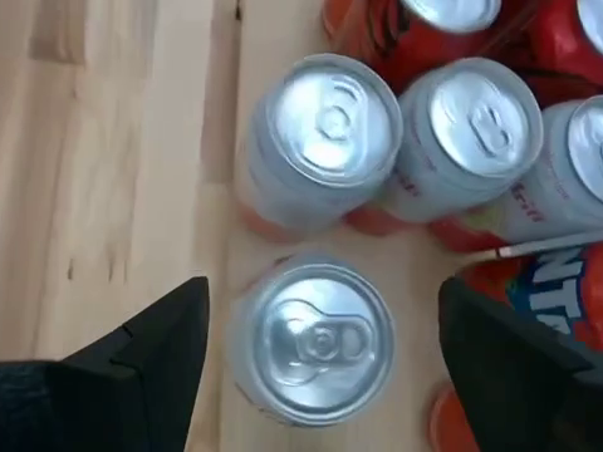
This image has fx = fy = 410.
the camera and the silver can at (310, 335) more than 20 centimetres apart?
nope
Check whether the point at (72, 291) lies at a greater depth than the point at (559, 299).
yep
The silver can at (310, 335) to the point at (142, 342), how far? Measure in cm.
8 centimetres
